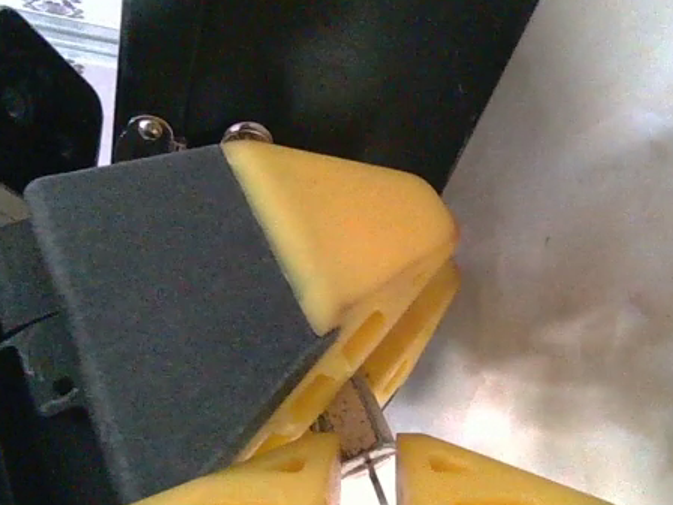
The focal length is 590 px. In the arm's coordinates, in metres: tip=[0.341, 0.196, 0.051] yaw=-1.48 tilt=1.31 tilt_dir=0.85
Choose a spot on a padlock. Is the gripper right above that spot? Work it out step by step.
Padlock: at (362, 418)
Where the gripper would land: (369, 462)
Error right in the image ≈ -0.004 m
Error up in the image ≈ 0.007 m
Image right, in the arm's axes = (cos(yaw), sin(yaw)) = (cos(-1.48), sin(-1.48)) = (0.091, -0.996)
Image up, in the arm's axes = (-sin(yaw), cos(yaw)) = (0.996, 0.091)
Move = error right · image right + error up · image up = -0.004 · (0.091, -0.996) + 0.007 · (0.996, 0.091) = (0.007, 0.005) m
Target = tip + move = (0.341, 0.196) + (0.007, 0.005) = (0.348, 0.201) m
Length of the move = √(0.007² + 0.005²) = 0.009 m
Lined up (within 0.02 m)? 0.009 < 0.02, so yes
